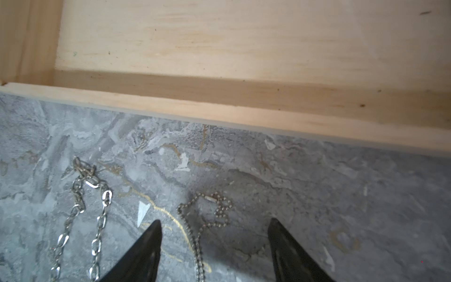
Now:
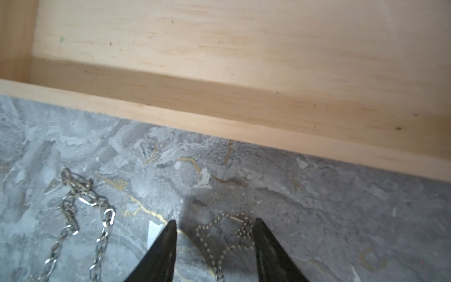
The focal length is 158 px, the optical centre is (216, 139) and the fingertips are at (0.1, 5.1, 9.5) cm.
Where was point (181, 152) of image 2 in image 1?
[164, 139]
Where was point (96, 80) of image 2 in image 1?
[98, 83]
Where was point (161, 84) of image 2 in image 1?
[147, 83]
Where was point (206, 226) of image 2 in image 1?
[185, 205]
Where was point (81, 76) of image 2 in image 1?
[88, 80]
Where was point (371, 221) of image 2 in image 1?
[341, 200]
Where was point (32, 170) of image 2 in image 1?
[53, 159]
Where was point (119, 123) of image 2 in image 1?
[116, 118]
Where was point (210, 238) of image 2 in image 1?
[189, 217]
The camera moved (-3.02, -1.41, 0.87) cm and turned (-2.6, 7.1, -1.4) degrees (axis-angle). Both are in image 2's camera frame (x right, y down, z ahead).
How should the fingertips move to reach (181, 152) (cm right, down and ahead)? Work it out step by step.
Same point in image 1: (164, 139)
Lens distortion: small
Corrected for the turn = (164, 139) rotated by (2.6, -7.1, 1.4) degrees = (141, 130)
Shift in x = 141 - 181 = -40 px
Pixels from centre = 141 - 216 = -75 px
Depth = (focal length * move right - pixels from centre * move ahead) / shift = (158 * (-3.02) - (-75) * 0.87) / (-40) = (-477.16 - (-65.25)) / (-40) = -411.91 / (-40) = 10.3 cm
Right of the camera = (x - centre x) * depth / focal length = (181 - 216) * 10.3 / 158 = -2.3 cm
Down from the camera = (y - centre y) * depth / focal length = (152 - 139) * 10.3 / 158 = 0.8 cm
Offset = (right, down, depth) - fingertips = (-2.3, 0.8, 10.3) - (0.1, 5.1, 9.5) = (-2.4, -4.3, 0.8) cm
Is that point where the fingertips would close? no
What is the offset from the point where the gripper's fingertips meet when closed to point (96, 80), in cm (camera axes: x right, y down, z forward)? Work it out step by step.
Same point in image 1: (98, 83)
Lens distortion: small
Corrected for the turn = (98, 83) rotated by (2.6, -7.1, 1.4) degrees = (63, 64)
Shift in x = 63 - 96 = -33 px
Pixels from centre = 63 - 216 = -153 px
Depth = (focal length * move right - pixels from centre * move ahead) / shift = (158 * (-3.02) - (-153) * 0.87) / (-33) = (-477.16 - (-133.11)) / (-33) = -344.05 / (-33) = 10.4 cm
Right of the camera: about -7.9 cm
Down from the camera: about -3.6 cm
Offset = (right, down, depth) - fingertips = (-7.9, -3.6, 10.4) - (0.1, 5.1, 9.5) = (-8.0, -8.7, 0.9) cm
Is that point where the fingertips would close? no
